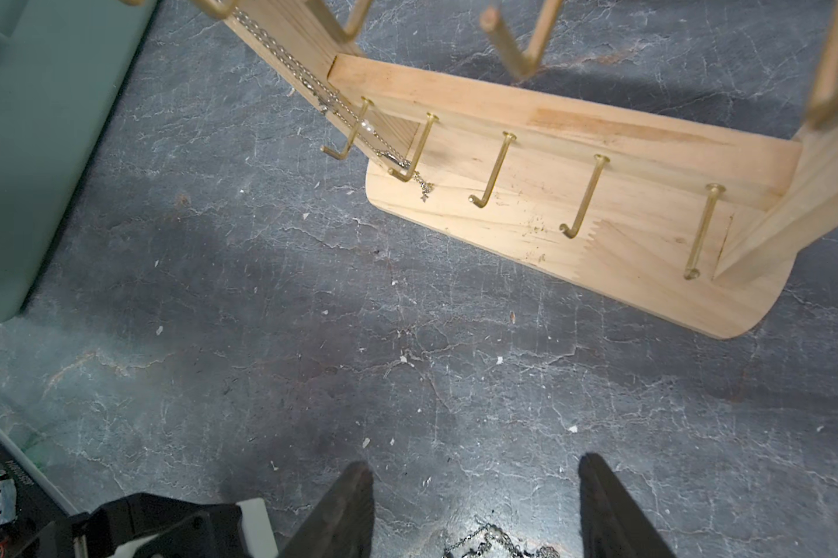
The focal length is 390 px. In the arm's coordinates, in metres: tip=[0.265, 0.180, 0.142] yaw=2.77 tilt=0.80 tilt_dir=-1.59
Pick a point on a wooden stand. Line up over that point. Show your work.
Wooden stand: at (670, 213)
Spot straight below the gripper: (554, 435)
Offset right in the image ≈ 0.070 m
Offset up in the image ≈ 0.111 m
Image right, in the arm's axes = (cos(yaw), sin(yaw)) = (cos(2.77), sin(2.77)) = (-0.932, 0.363)
Image up, in the arm's axes = (-sin(yaw), cos(yaw)) = (-0.363, -0.932)
Move = offset right * image right + offset up * image up = 0.070 * (-0.932, 0.363) + 0.111 * (-0.363, -0.932) = (-0.106, -0.078) m
Target = tip + move = (0.265, 0.180) + (-0.106, -0.078) = (0.159, 0.102) m
Distance to move = sqrt((-0.106)^2 + (-0.078)^2) = 0.132 m
Lined up before moving (within 0.02 m)? 0.132 >= 0.02, so no
